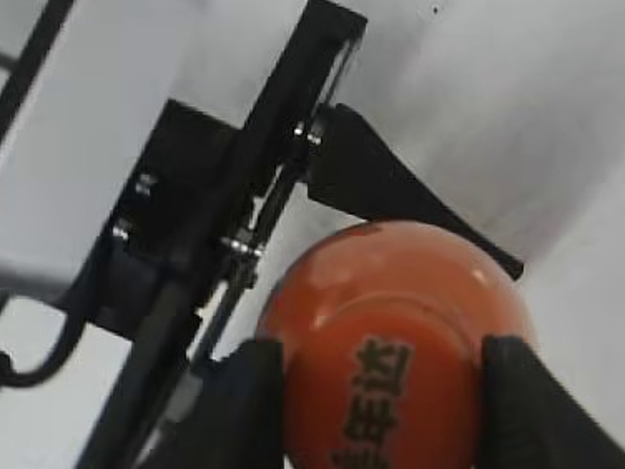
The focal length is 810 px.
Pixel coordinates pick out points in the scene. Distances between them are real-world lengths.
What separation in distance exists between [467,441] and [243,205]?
0.396 feet

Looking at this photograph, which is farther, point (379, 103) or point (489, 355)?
point (379, 103)

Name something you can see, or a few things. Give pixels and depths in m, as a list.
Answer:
- orange cap (376, 393): 0.104 m

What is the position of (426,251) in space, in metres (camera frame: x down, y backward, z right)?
(0.003, -0.137, 0.019)

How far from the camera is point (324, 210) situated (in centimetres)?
35.2

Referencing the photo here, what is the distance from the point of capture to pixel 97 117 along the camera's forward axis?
0.482 feet

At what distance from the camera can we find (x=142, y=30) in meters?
0.15

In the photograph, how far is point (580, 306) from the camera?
337 mm

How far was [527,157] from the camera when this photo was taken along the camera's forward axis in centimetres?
34.3

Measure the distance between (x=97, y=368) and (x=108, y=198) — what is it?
0.766 feet

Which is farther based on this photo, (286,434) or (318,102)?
(318,102)

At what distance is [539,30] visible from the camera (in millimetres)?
344

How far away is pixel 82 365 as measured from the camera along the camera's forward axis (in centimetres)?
36.6

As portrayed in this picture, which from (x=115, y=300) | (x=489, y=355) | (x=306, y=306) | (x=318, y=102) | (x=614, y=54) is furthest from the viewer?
(x=614, y=54)

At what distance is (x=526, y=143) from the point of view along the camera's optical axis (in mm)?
343

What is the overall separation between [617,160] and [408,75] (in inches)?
3.81

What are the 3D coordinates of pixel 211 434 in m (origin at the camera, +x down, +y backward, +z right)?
(0.022, -0.091, -0.011)

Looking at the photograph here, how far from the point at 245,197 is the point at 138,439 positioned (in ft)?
0.24
